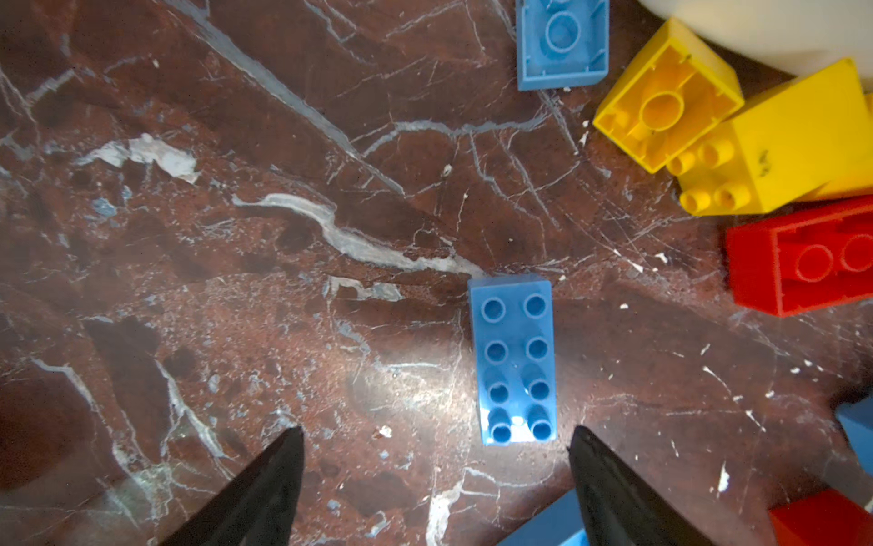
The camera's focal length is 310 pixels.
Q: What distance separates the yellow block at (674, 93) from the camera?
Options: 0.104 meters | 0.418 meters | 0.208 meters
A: 0.104 meters
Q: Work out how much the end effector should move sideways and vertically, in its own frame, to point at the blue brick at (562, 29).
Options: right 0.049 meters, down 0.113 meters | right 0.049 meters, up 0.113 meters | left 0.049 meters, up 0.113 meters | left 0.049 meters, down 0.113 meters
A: right 0.049 meters, up 0.113 meters
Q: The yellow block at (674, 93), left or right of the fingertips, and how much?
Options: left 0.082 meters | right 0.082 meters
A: right 0.082 meters
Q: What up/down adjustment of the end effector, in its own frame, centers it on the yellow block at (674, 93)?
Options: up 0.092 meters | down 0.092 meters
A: up 0.092 meters
